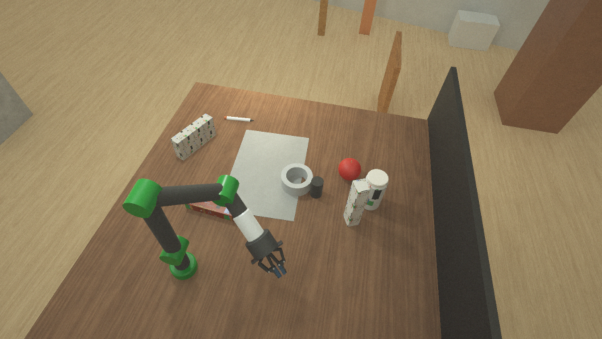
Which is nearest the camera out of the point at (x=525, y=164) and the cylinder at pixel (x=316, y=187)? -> the cylinder at pixel (x=316, y=187)
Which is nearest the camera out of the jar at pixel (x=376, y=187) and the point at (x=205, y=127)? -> the jar at pixel (x=376, y=187)
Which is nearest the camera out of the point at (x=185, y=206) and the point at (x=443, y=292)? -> the point at (x=443, y=292)
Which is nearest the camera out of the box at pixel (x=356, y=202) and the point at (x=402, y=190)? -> the box at pixel (x=356, y=202)
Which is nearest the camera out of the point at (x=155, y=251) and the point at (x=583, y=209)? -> the point at (x=155, y=251)
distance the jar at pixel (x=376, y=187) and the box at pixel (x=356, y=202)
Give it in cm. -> 10.0 cm
